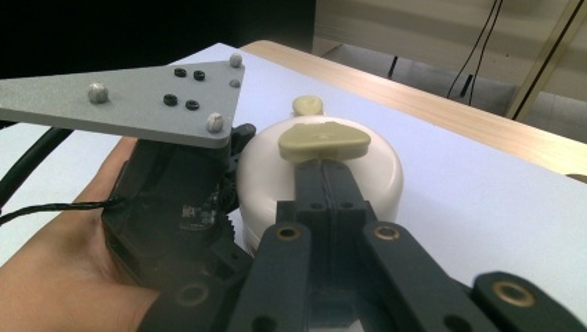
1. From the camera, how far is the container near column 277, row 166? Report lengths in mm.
118 mm
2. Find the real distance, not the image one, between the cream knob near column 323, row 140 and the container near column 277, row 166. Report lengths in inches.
1.0 in
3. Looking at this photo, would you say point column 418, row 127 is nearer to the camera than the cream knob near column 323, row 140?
no
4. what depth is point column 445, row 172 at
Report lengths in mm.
287 mm
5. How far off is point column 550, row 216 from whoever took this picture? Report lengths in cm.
24.6 cm
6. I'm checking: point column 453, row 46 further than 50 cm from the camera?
yes
